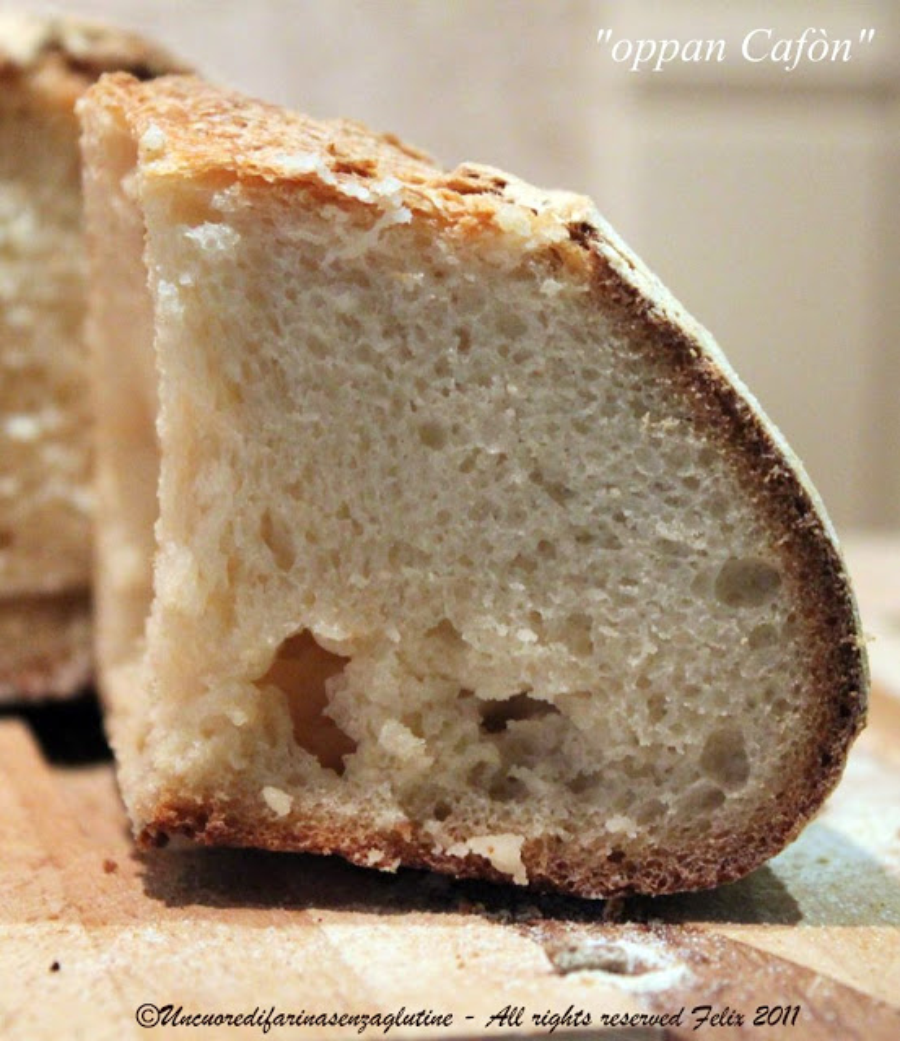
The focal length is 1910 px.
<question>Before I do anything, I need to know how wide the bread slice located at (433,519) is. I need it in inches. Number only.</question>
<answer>4.9</answer>
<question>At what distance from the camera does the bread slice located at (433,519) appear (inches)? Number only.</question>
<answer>9.2</answer>
